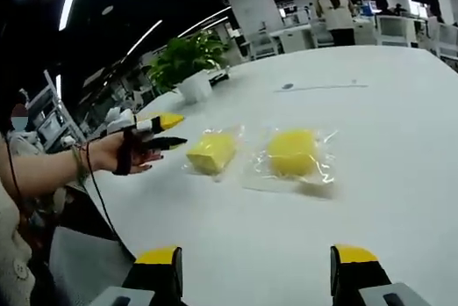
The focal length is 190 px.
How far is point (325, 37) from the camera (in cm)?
233.6
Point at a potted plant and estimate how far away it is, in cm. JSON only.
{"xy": [179, 69], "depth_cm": 62.2}
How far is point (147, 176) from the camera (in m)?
0.479
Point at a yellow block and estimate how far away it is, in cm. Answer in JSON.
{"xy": [292, 150], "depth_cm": 27.1}
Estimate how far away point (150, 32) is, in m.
3.829
